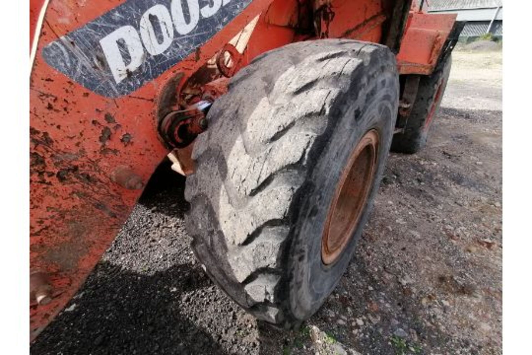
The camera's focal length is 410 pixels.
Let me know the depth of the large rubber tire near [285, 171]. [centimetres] The depth is 155 cm.
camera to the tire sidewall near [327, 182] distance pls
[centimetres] Maybe 166 cm.
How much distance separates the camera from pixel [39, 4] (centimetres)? Roughly 134 cm.
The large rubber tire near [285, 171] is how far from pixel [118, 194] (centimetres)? Close to 66 cm.
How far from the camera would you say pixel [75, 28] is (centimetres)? It's roughly 136 cm from the lens.
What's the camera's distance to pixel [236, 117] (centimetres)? It's roughly 165 cm from the lens.
